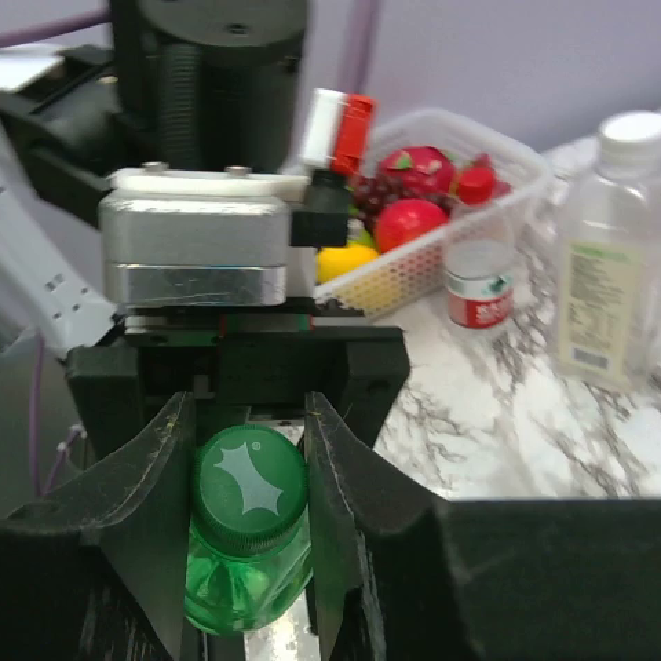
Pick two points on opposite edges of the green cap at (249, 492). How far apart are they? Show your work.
Real size ≈ 3.1 cm
Endpoints: (249, 424), (249, 554)
Size in the image = 554 - 424 = 130 px
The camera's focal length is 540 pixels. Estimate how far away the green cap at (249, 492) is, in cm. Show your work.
Distance from the camera = focal length × real size / size in the image = 540 × 3.1 / 130 = 12.9 cm
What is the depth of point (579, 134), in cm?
79.1
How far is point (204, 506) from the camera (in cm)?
12.4
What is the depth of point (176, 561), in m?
0.090
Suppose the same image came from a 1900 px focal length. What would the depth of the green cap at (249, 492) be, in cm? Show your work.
Distance from the camera = focal length × real size / size in the image = 1900 × 3.1 / 130 = 45.3 cm
